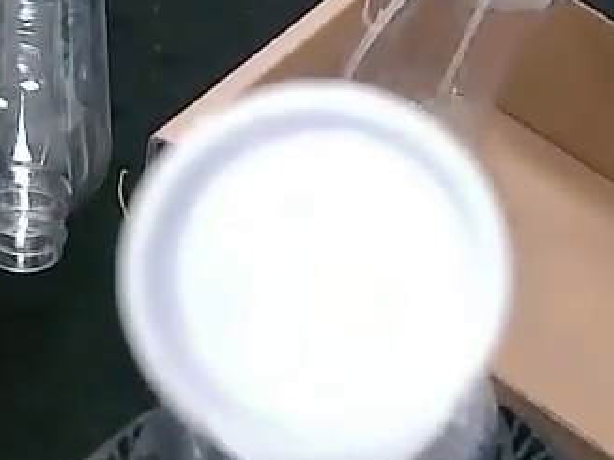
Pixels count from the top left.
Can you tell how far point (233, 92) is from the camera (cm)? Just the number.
19.1
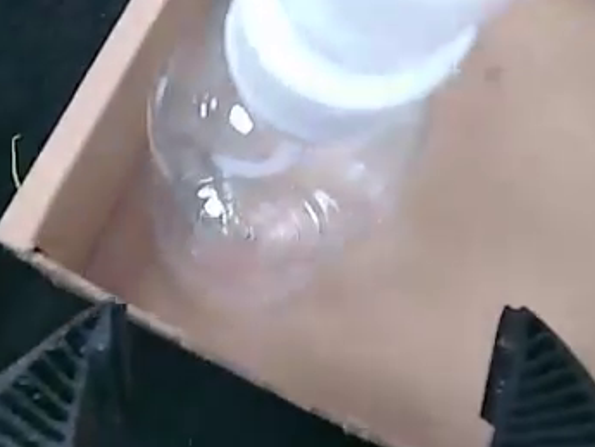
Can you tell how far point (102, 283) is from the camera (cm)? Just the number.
18.5
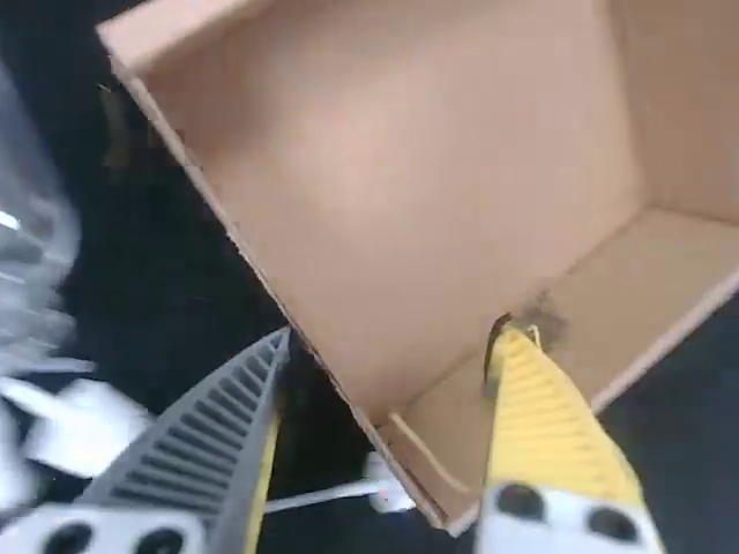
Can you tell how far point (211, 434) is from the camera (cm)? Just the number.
9.2
